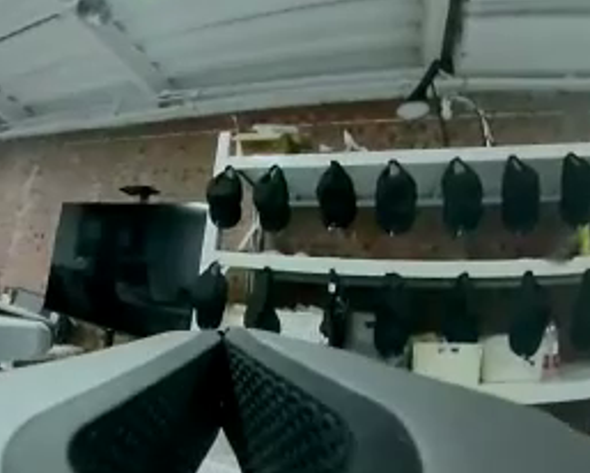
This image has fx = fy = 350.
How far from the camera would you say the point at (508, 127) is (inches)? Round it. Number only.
73
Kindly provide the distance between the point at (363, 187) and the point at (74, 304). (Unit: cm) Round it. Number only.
172
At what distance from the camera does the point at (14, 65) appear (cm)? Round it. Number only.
216
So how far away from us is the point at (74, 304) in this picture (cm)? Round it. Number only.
180
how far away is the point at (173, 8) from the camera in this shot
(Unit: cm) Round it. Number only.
172
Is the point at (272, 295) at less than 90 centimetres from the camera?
No.
